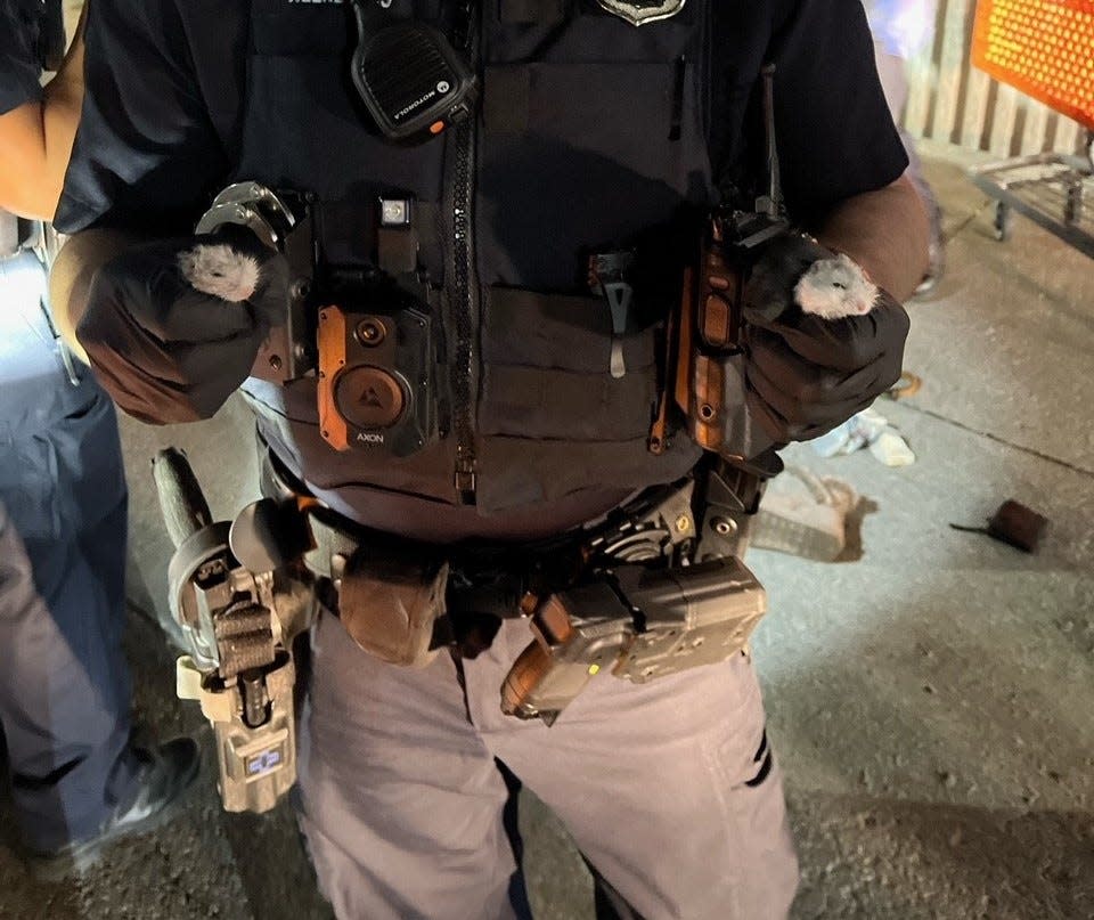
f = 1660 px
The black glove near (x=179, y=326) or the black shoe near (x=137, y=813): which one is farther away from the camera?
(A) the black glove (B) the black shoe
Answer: B
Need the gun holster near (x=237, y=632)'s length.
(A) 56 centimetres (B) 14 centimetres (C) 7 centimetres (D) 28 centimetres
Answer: D
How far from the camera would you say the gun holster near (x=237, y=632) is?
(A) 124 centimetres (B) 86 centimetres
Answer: A
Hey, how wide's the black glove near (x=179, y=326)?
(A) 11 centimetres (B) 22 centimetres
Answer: A
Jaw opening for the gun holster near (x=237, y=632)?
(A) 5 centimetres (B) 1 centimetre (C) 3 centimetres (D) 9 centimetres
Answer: D
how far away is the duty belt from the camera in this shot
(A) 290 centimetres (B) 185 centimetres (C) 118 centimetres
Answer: C
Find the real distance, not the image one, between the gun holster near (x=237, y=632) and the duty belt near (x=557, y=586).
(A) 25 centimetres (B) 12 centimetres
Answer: A
